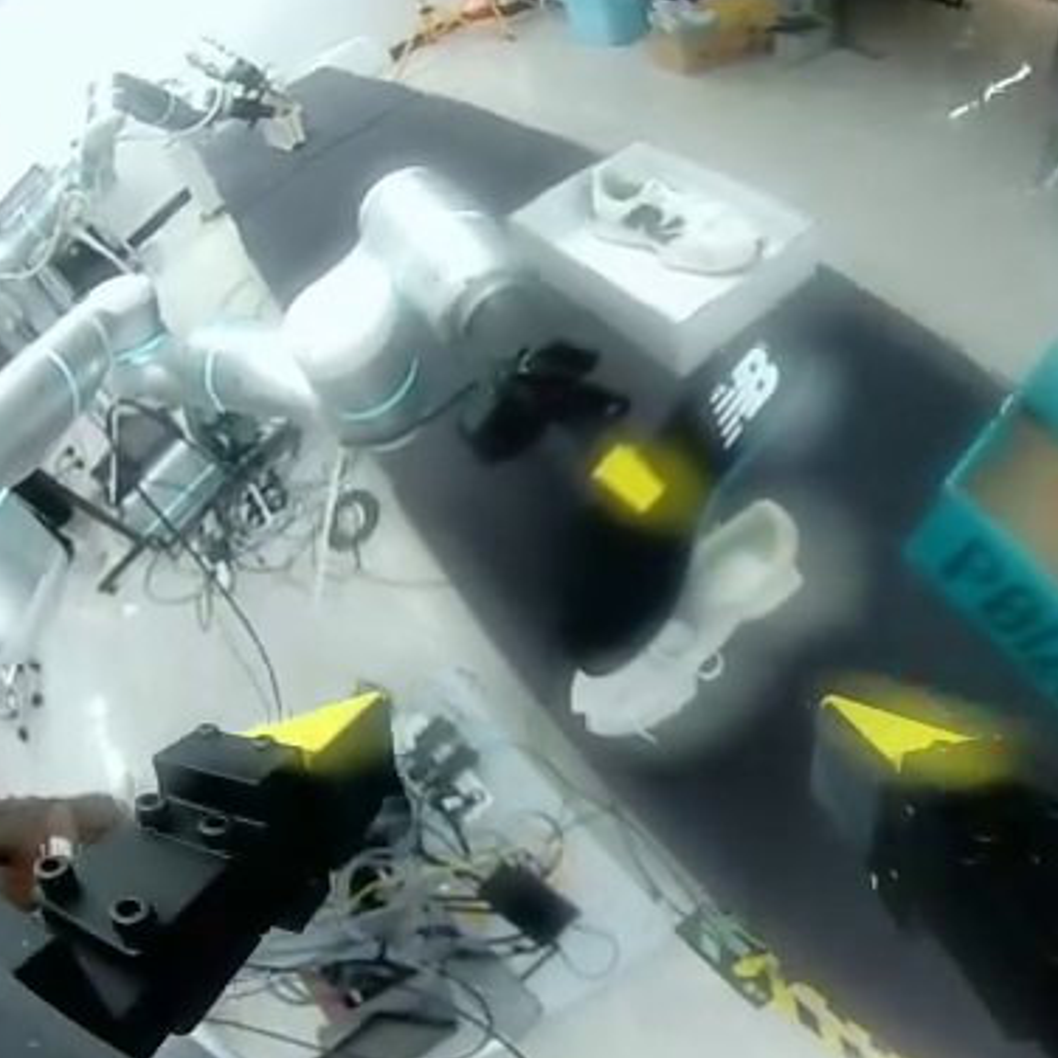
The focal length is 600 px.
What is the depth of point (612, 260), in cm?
89.8
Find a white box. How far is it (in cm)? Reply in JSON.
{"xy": [569, 257], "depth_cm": 77.9}
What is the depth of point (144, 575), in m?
1.767
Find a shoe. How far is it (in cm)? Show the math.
Position in the image: (747, 566)
Opposite edges: (594, 732), (792, 520)
Size in the image = √((792 - 594)² + (732 - 520)²) = 290 px
Real size ≈ 27.6 cm
Depth = focal length · real size / size in the image = 600 · 27.6 / 290 = 57.1 cm
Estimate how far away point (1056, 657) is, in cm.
44.5
